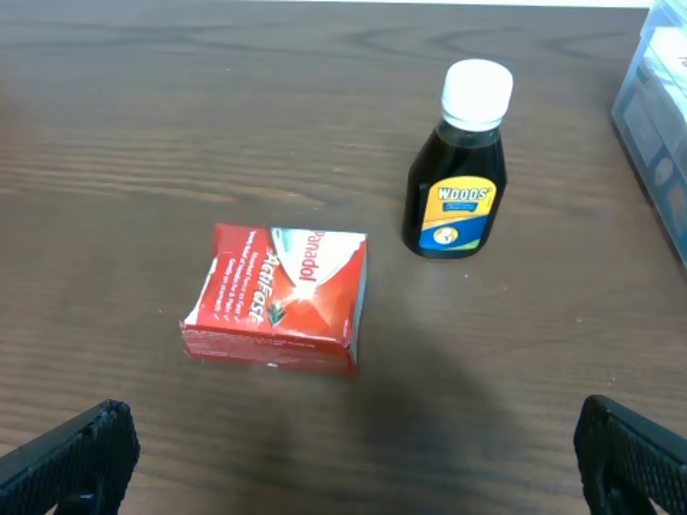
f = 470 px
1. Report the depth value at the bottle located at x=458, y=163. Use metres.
0.230 m, roughly.
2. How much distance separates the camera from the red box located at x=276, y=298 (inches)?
The red box located at x=276, y=298 sits about 8.8 in away.
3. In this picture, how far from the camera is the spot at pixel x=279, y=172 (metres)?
I'd estimate 0.339 m.
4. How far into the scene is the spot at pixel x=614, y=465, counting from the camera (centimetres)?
That's 8.2 cm.
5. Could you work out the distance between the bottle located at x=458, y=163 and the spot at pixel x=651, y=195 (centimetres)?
Looks like 17.3 cm.
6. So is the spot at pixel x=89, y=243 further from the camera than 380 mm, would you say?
no
